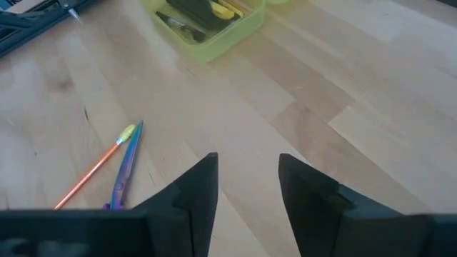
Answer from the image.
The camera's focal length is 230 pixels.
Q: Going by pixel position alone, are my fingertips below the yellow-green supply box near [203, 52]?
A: Yes.
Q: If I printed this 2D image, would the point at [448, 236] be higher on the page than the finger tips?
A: No.
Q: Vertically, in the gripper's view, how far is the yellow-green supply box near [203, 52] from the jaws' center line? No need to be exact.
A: Up by 4 cm.
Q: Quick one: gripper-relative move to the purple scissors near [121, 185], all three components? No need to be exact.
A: Left by 14 cm; down by 10 cm; forward by 14 cm.
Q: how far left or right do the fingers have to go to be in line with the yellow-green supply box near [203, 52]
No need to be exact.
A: Left by 5 cm.
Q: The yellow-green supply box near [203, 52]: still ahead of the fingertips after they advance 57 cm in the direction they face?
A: No.
